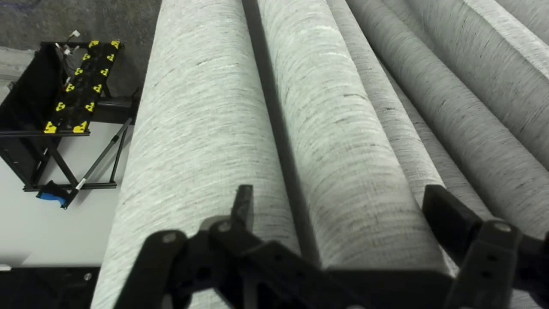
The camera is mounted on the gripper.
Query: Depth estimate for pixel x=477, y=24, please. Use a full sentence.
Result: The z-distance from the camera to pixel x=477, y=24 is 18 in.
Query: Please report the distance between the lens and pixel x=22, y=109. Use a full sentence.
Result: Along the camera's viewing axis, pixel x=22, y=109 is 51 in out.
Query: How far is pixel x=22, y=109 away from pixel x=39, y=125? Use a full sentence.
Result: The 3D distance between pixel x=22, y=109 and pixel x=39, y=125 comes to 4 in.
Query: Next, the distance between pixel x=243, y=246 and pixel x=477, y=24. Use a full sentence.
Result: distance from pixel x=243, y=246 to pixel x=477, y=24 is roughly 20 in
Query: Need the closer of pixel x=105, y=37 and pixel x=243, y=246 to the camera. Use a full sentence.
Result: When pixel x=105, y=37 and pixel x=243, y=246 are compared by distance to the camera, the closer is pixel x=243, y=246.
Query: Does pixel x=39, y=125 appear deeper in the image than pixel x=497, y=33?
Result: Yes
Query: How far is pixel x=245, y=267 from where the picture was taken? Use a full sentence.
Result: Pixel x=245, y=267 has a depth from the camera of 4 in.
